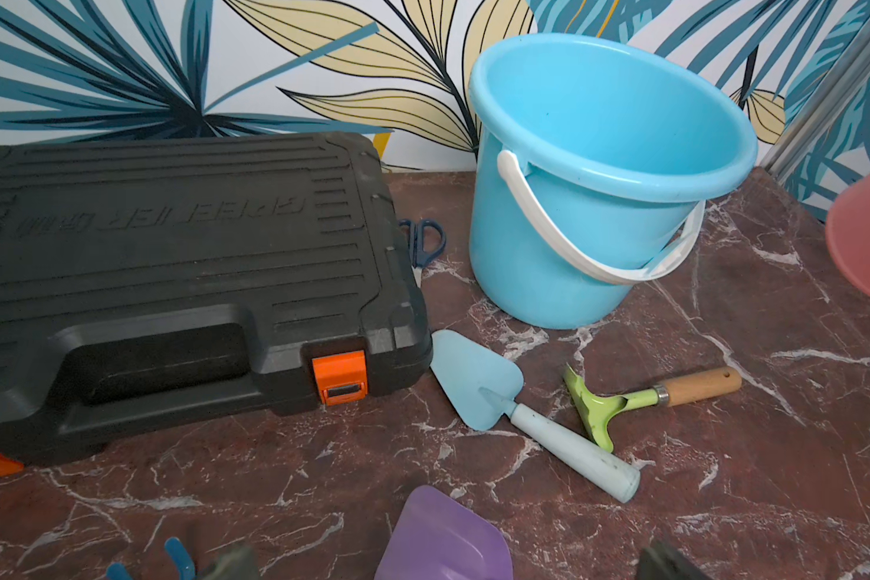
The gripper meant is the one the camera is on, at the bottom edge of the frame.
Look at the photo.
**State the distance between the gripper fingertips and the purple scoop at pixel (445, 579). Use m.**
0.20 metres

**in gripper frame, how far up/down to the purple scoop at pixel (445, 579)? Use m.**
down by 0.17 metres

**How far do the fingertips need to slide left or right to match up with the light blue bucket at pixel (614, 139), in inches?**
right by 7 inches

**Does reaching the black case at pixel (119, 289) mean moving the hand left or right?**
left

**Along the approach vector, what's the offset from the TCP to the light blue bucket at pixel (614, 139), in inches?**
15 inches

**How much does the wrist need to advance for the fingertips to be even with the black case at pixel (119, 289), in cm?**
20 centimetres

